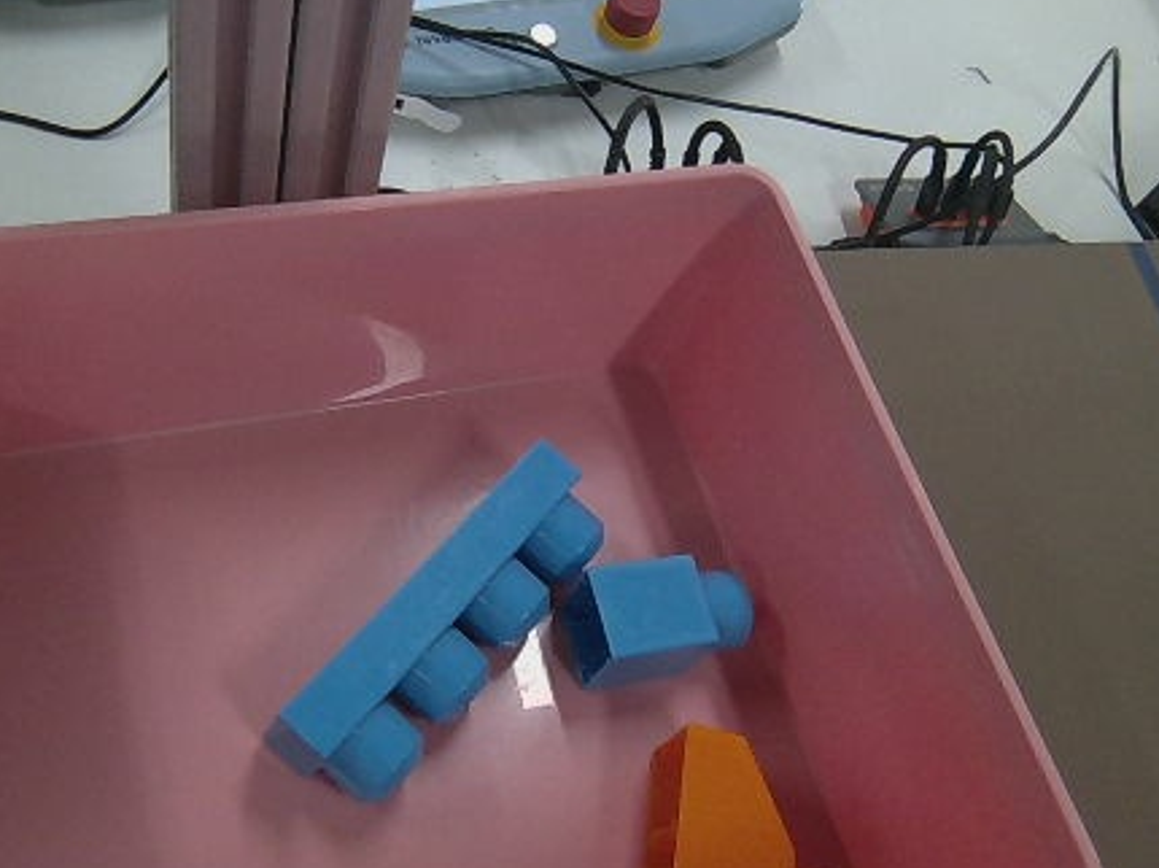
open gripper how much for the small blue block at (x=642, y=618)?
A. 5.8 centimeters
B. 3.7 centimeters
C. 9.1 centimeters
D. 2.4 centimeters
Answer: B
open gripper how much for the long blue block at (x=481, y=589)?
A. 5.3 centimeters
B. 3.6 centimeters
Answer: B
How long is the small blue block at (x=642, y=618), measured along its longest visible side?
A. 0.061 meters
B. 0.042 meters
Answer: A
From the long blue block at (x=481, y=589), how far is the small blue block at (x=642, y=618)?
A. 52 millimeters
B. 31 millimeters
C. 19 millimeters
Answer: A
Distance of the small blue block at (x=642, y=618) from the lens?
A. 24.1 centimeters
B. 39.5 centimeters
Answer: B
